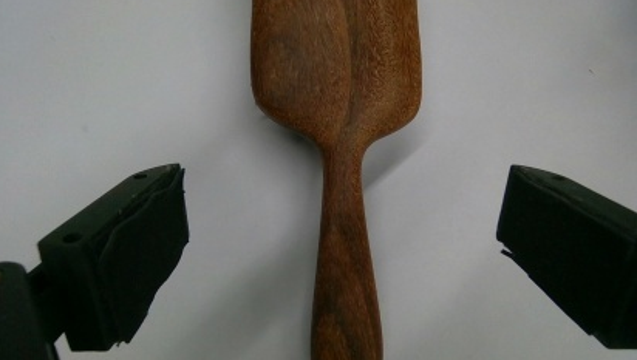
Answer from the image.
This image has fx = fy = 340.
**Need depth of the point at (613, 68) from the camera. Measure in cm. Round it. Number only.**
23

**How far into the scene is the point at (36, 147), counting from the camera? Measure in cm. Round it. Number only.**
15

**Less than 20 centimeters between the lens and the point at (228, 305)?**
yep

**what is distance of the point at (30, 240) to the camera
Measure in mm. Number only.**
141

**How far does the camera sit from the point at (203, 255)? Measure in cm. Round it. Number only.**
15

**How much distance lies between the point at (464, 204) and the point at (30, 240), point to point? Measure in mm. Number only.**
205

